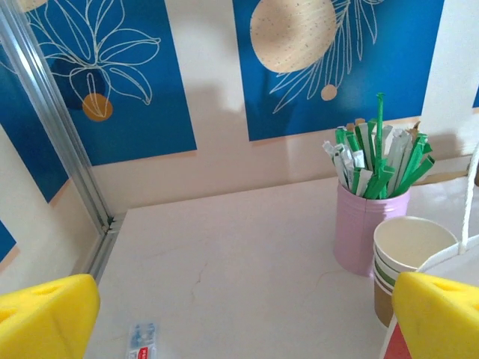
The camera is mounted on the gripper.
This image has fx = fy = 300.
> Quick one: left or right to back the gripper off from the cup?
left
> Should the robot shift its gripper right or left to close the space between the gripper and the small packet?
left
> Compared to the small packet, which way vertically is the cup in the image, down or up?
up
